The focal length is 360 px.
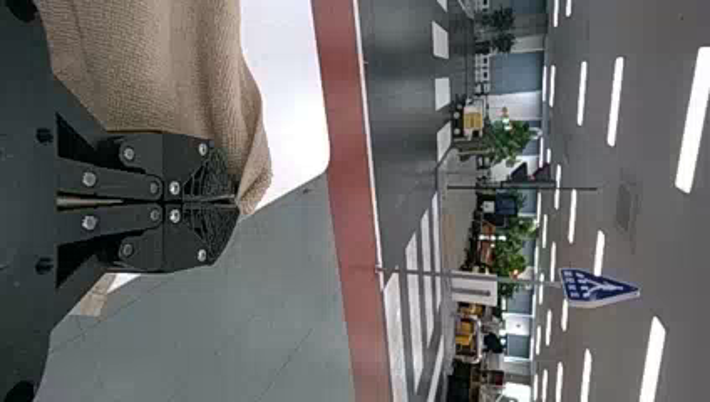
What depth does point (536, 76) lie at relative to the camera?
13.65 meters

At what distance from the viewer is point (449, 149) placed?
801.4cm

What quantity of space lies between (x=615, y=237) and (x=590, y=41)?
3.99m

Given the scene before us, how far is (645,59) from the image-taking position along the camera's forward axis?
4366 millimetres

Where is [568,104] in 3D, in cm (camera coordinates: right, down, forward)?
(518.0, -236.1, 899.2)

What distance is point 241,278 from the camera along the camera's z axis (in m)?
1.67

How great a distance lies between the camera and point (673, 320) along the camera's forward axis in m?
3.60

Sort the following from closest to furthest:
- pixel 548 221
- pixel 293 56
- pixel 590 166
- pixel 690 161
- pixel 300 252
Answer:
1. pixel 293 56
2. pixel 300 252
3. pixel 690 161
4. pixel 590 166
5. pixel 548 221

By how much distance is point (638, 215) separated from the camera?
14.805ft

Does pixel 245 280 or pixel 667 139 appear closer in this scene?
pixel 245 280

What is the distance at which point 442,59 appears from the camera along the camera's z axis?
7.02 metres

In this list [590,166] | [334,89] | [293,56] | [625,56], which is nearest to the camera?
[293,56]

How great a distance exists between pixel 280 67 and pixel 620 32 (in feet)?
21.56

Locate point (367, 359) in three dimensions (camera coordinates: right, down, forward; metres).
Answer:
(0.065, 1.476, 3.347)

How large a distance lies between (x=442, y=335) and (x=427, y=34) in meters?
5.42

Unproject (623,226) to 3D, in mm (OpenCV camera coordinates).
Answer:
(3666, 383, 5018)

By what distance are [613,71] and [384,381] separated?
562.8 cm

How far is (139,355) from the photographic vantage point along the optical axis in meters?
1.18

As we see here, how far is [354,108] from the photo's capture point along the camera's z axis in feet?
9.82

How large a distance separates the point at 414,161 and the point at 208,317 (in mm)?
3868

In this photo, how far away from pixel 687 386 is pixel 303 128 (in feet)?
15.12

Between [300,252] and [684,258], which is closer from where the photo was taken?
[300,252]

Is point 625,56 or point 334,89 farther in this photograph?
point 625,56
